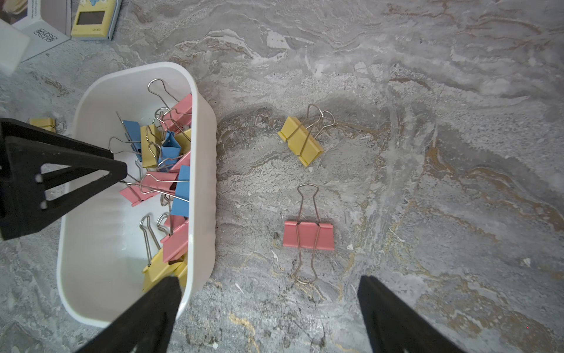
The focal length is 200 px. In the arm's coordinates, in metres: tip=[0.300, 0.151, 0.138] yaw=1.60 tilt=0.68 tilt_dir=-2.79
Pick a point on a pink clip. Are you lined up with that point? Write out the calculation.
Pink clip: pixel (308, 235)
Spot straight below the gripper: (298, 247)
Gap right in the picture ≈ 0.010 m
Gap up in the picture ≈ 0.011 m
Picture right, in the arm's axes = (cos(yaw), sin(yaw)) = (cos(1.60), sin(1.60)) = (-0.029, 1.000)
Picture up, in the arm's axes = (-sin(yaw), cos(yaw)) = (-1.000, -0.029)
Move = gap right × picture right + gap up × picture up = 0.010 × (-0.029, 1.000) + 0.011 × (-1.000, -0.029) = (-0.011, 0.010) m
New position = tip + move = (0.300, 0.151) + (-0.011, 0.010) = (0.289, 0.161) m
Distance to move = √((-0.011)² + 0.010²) = 0.015 m
Lined up (within 0.02 m)? 0.015 < 0.02, so yes
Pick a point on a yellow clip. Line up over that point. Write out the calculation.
Yellow clip: pixel (300, 140)
Spot straight below the gripper: (298, 247)
Gap right in the picture ≈ 0.004 m
Gap up in the picture ≈ 0.105 m
Picture right, in the arm's axes = (cos(yaw), sin(yaw)) = (cos(1.60), sin(1.60)) = (-0.029, 1.000)
Picture up, in the arm's axes = (-sin(yaw), cos(yaw)) = (-1.000, -0.029)
Move = gap right × picture right + gap up × picture up = 0.004 × (-0.029, 1.000) + 0.105 × (-1.000, -0.029) = (-0.105, 0.001) m
New position = tip + move = (0.300, 0.151) + (-0.105, 0.001) = (0.195, 0.152) m
Distance to move = √((-0.105)² + 0.001²) = 0.105 m
Lined up before the move (within 0.02 m)? 0.105 ≥ 0.02, so no
